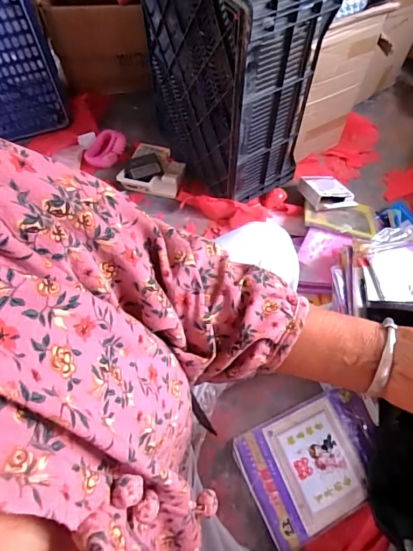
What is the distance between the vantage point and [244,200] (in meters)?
1.09

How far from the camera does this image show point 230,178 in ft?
3.24

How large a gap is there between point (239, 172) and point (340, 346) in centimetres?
74.7

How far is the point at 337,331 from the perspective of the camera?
0.30 meters

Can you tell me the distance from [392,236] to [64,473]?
2.765 feet

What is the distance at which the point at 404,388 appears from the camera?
284 millimetres

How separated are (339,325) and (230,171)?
2.394 feet

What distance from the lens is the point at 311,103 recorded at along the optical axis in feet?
3.31

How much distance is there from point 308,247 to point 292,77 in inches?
15.91

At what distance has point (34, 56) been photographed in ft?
3.35

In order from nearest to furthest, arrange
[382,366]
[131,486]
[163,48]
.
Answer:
[131,486]
[382,366]
[163,48]

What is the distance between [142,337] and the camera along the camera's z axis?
0.827ft

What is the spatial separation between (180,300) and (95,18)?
1.11 m

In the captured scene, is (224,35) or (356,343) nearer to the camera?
(356,343)

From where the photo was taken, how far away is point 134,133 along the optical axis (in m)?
1.27

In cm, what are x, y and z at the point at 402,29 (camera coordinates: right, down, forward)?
(66.5, -83.4, 120.9)

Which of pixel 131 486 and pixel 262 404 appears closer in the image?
pixel 131 486

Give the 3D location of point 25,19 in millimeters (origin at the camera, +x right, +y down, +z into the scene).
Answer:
(-434, -617, 930)

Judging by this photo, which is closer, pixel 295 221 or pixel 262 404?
pixel 262 404

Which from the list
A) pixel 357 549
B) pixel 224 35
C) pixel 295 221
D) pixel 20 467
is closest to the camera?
pixel 20 467

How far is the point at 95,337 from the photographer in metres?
0.22

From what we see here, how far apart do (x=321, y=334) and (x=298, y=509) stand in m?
0.63

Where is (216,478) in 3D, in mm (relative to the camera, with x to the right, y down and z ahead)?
(23, 392, 823)
